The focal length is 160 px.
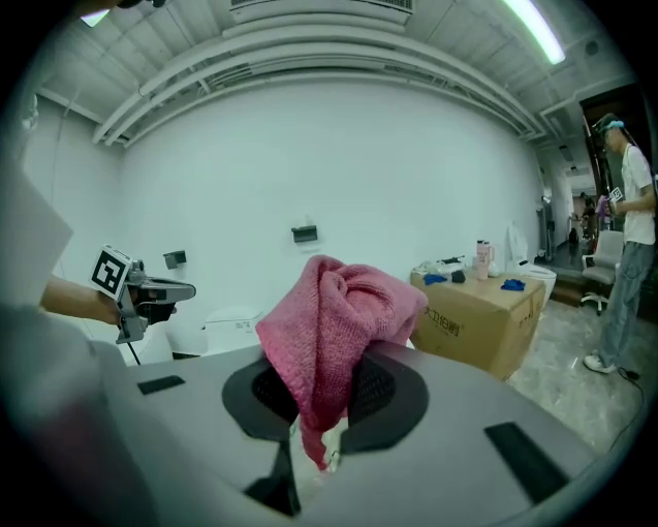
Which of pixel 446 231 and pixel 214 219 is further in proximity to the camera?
pixel 446 231

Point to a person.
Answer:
(625, 262)

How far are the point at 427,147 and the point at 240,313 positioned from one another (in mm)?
1978

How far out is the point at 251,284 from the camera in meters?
1.11

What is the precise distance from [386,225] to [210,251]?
1.38 m

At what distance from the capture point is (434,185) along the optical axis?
43.78 inches

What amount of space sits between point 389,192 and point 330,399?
4.218ft

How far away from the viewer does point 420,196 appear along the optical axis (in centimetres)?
111.7

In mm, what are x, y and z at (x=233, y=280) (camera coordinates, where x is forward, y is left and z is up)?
(1096, 731, -133)

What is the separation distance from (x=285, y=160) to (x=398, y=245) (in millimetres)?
1071

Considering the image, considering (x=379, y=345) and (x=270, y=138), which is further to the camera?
(x=270, y=138)

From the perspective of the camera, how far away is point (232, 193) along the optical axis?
1.00 meters

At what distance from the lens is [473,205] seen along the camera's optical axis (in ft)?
3.84

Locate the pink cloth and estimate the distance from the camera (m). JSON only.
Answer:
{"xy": [335, 323], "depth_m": 0.082}

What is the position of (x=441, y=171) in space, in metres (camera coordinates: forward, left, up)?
(1.098, -1.015, 0.835)

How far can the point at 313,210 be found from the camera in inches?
42.30

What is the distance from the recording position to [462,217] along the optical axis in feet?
3.85

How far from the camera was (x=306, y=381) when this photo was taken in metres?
0.07
